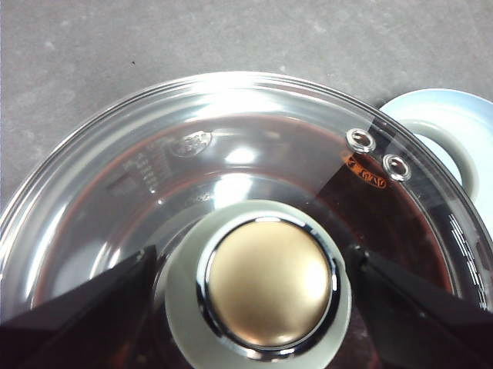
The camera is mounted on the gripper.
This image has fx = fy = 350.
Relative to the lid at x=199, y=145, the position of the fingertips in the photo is lower.
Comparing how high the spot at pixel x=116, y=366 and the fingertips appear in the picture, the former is lower.
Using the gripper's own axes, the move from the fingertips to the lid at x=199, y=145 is 31 mm to the left, 22 mm up and 83 mm forward.
